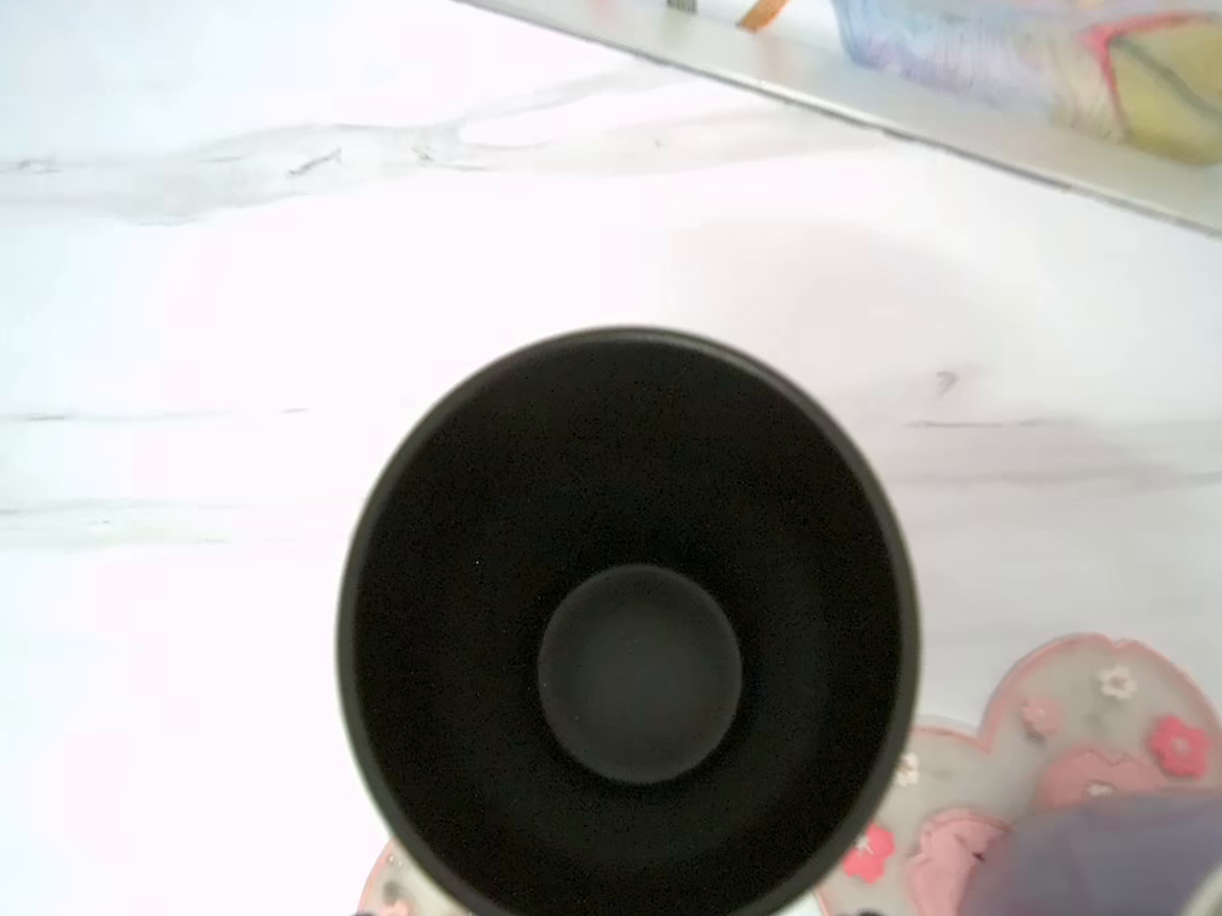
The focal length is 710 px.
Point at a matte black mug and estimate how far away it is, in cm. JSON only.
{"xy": [630, 648], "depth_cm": 20.8}
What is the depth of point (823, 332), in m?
0.232
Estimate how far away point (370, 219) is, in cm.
25.6
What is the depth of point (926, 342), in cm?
22.8
